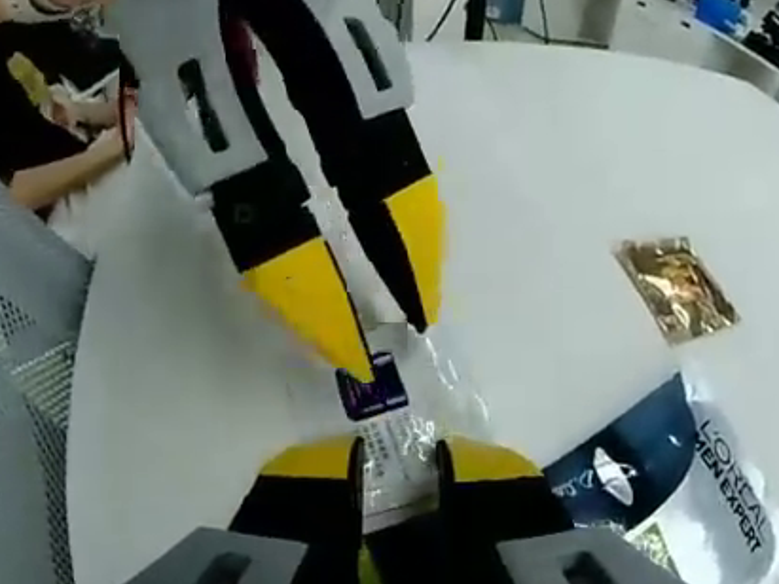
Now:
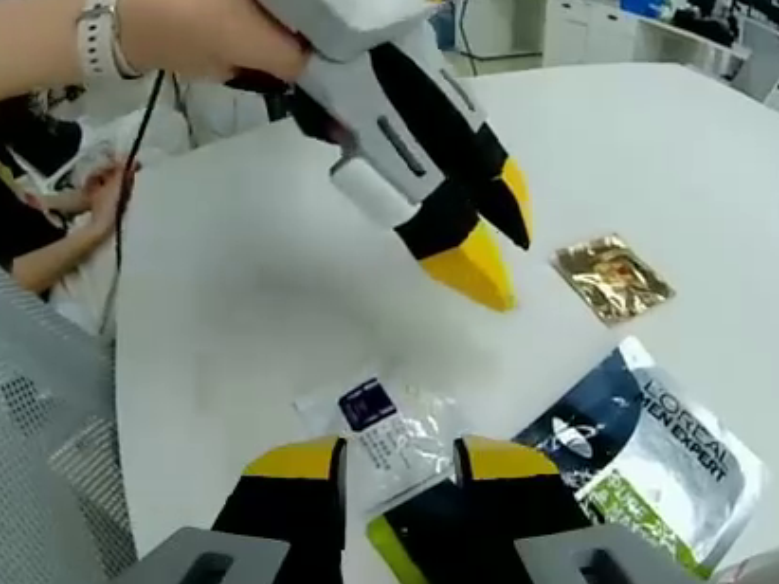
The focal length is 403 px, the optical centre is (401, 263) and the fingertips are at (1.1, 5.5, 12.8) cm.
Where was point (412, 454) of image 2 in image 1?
[413, 461]
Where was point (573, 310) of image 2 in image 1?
[634, 315]
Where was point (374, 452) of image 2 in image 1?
[368, 451]
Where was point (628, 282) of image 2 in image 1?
[696, 295]
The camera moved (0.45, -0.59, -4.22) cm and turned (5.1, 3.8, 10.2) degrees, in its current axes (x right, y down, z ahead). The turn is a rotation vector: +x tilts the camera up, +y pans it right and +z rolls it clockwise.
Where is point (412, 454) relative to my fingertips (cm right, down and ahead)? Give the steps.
Same point in image 1: (413, 461)
Lens distortion: large, but it has little effect on this depth
Without the rotation = (413, 461) rotated by (-5.1, -3.8, -10.2) degrees = (426, 504)
Parallax in y = 504 − 454 = 50 px
Pixels from centre = 504 − 263 = 241 px
Depth = (focal length × move down − pixels from centre × move ahead) ÷ parallax = (403 × (-0.59) − 241 × (-4.22)) ÷ 50 = (-237.77 − (-1017.02)) ÷ 50 = 779.25 ÷ 50 = 15.6 cm
Right of the camera ≈ 0.4 cm
Down from the camera ≈ 8.0 cm
Offset = (right, down, depth) − fingertips = (0.4, 8.0, 15.6) − (1.1, 5.5, 12.8) = (-0.7, 2.5, 2.8) cm
Is that point where the fingertips would close? no
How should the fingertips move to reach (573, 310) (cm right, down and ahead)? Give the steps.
Same point in image 1: (634, 315)
Lens distortion: too large to triangulate
Estimated depth ≈ 20.9 cm
Right of the camera ≈ 9.6 cm
Down from the camera ≈ 2.6 cm
Offset = (right, down, depth) − fingertips = (9.6, 2.6, 20.9) − (1.1, 5.5, 12.8) = (8.5, -2.9, 8.1) cm
Is that point where the fingertips would close? no
